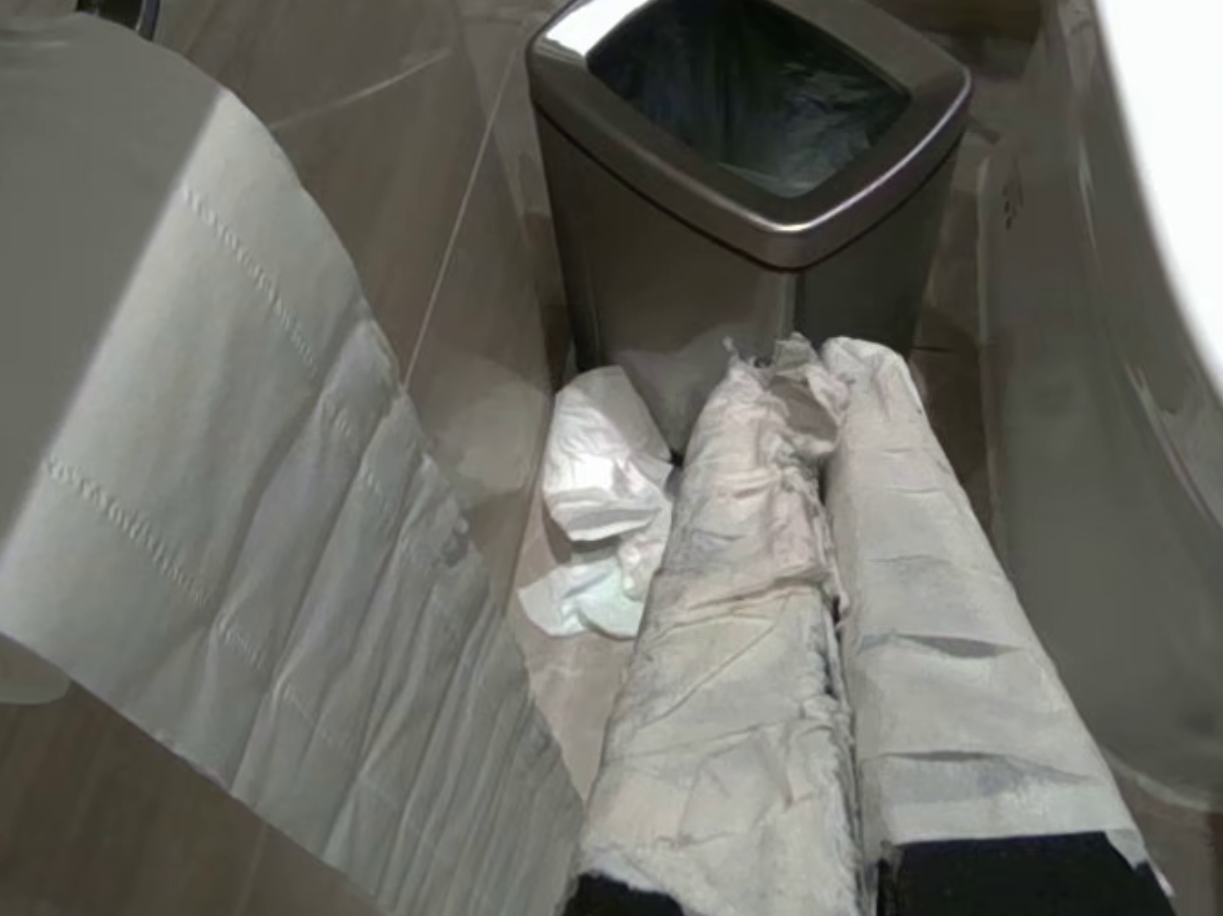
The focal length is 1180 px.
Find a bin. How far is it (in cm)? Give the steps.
Position in the image: (750, 107)
Opposite edges: (553, 213), (957, 142)
Apparent span = √((957 − 553)² + (213 − 142)²) = 410 px
True span ≈ 25.4 cm
Distance from the camera = focal length × true span / apparent span = 1180 × 25.4 / 410 = 73.1 cm
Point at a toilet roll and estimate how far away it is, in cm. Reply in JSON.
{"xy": [57, 430], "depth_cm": 18.9}
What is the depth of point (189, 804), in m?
0.43
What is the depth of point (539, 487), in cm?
87.5
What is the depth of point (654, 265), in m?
0.72
